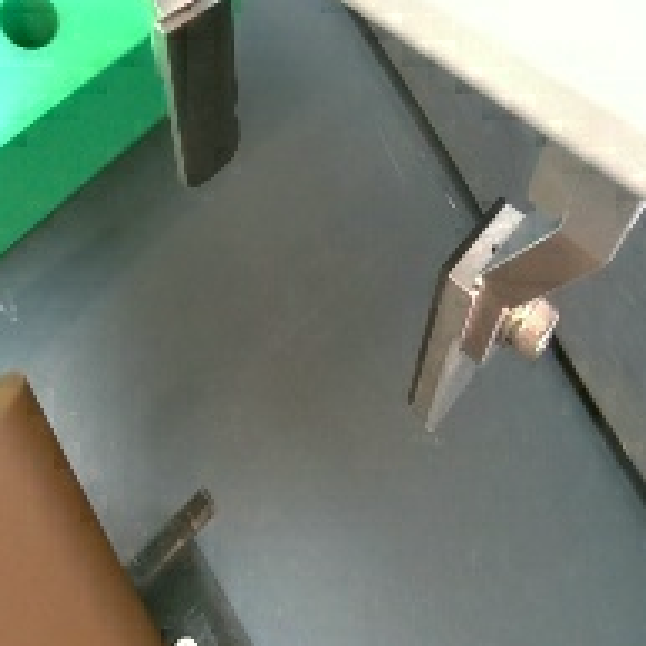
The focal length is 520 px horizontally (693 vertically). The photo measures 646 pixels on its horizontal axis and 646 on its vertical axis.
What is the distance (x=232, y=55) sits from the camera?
0.500 ft

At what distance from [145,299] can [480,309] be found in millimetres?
168

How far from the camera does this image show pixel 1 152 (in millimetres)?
182

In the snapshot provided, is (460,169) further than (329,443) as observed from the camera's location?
Yes

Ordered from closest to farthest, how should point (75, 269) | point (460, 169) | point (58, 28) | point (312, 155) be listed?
point (58, 28), point (75, 269), point (312, 155), point (460, 169)

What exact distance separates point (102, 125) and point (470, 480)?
0.701 ft

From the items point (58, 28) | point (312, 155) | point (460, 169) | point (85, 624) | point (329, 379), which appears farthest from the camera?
point (460, 169)

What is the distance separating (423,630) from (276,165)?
186 millimetres

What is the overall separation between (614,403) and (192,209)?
0.775 ft

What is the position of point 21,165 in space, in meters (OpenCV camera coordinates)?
(-0.116, -0.046, 0.195)

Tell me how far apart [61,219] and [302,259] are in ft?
0.376

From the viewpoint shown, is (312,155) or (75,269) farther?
(312,155)

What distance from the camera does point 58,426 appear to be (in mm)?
206

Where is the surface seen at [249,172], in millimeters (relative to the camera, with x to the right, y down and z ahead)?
(-38, -58, 271)

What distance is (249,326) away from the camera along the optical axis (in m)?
0.247

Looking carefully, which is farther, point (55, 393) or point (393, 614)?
point (393, 614)

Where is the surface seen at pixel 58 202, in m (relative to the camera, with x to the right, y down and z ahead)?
(-0.119, -0.041, 0.229)

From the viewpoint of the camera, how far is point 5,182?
19.2 centimetres

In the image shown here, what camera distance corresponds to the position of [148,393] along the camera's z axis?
222mm

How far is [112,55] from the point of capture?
0.206 m

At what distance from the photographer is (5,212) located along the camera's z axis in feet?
0.666

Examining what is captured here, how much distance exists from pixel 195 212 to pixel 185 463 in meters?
0.093

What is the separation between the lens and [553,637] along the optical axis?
25.5 centimetres
